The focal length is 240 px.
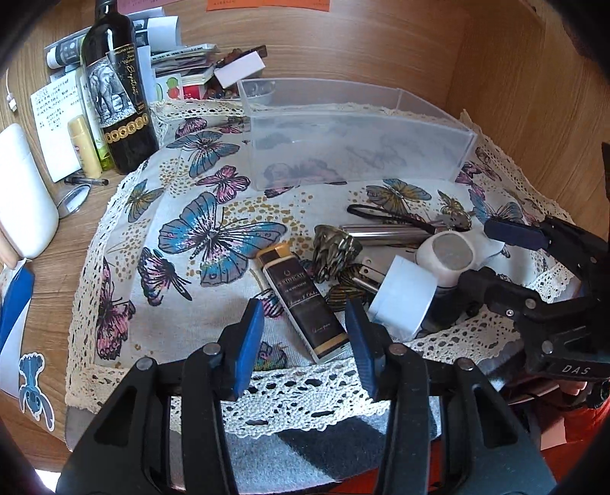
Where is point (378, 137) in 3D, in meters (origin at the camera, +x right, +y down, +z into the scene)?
(0.064, -0.097, 0.185)

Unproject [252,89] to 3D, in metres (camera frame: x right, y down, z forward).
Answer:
(-0.072, -0.210, 0.257)

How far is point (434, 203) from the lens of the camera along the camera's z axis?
8.59 inches

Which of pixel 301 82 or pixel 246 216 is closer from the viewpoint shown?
pixel 246 216

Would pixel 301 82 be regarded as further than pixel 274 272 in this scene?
Yes

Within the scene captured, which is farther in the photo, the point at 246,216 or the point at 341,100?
the point at 341,100

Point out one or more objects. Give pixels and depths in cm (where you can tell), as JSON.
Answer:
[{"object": "bronze ornament", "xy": [336, 251], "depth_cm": 13.7}, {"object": "clear plastic box", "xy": [355, 149]}, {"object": "yellow tube", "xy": [86, 149]}, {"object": "brown-and-gold lighter", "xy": [301, 301], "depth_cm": 12.9}, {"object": "white plug adapter", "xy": [404, 301], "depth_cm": 10.9}, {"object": "silver tube", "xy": [385, 232], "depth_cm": 16.8}]

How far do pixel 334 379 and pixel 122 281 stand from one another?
0.151 meters

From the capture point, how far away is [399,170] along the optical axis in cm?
22.7

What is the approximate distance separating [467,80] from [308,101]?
1.245ft

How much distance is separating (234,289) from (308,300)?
1.83 inches

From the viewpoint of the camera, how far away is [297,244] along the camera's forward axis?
0.548 ft

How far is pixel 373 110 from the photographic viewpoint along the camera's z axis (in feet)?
1.147

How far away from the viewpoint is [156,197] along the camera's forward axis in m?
0.186

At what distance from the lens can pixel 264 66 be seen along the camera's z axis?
0.269 meters

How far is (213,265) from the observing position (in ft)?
0.489

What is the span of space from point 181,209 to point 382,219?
170 mm

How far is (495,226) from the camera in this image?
5.48 inches
